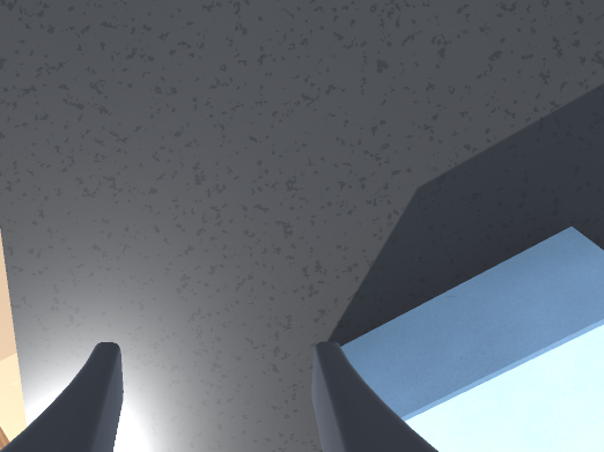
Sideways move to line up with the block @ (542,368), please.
Roughly 7.9 cm right.
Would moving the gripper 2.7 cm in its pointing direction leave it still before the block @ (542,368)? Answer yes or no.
no
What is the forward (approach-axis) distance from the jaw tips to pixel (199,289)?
About 5.4 cm along the axis.
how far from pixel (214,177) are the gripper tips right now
6.0 cm.
